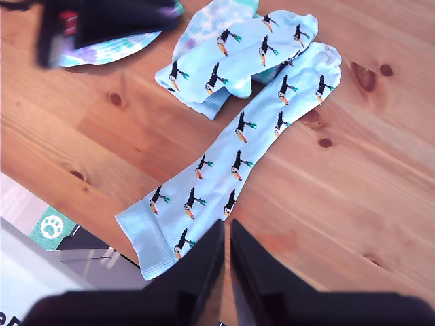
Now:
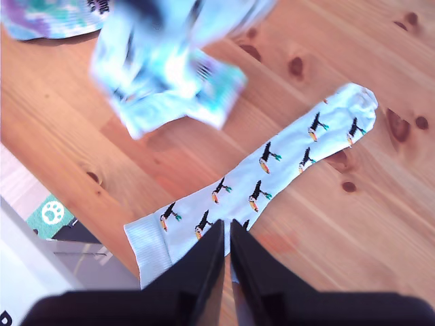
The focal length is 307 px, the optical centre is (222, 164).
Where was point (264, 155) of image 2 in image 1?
[240, 126]
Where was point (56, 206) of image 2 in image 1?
[54, 220]
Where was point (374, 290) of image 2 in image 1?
[364, 236]
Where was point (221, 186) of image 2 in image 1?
[203, 162]
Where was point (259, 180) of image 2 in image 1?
[239, 150]
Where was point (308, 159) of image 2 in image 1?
[283, 122]
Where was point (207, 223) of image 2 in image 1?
[195, 200]
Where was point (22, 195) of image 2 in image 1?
[18, 215]
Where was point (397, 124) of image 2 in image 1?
[363, 75]
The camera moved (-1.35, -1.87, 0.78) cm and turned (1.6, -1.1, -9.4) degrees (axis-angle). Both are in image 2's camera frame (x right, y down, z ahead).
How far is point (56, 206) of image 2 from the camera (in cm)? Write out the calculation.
In image 1: (54, 220)
Lens distortion: small
With the camera's turn undone = (54, 220) rotated by (-1.6, 1.1, 9.4) degrees = (53, 201)
Shift in y = 201 - 206 = -5 px, too small to triangulate
Estimated depth ≈ 105.6 cm
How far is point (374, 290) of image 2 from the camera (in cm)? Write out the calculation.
In image 1: (364, 236)
Lens distortion: small
With the camera's turn undone = (364, 236) rotated by (-1.6, 1.1, 9.4) degrees = (358, 269)
Shift in y = 269 - 290 = -21 px
Pixels from centre = 269 - 164 = 105 px
Depth = (focal length * move down - pixels from centre * move ahead) / shift = (307 * (-1.87) - 105 * 0.78) / (-21) = (-574.09 - 81.9) / (-21) = -655.99 / (-21) = 31.2 cm
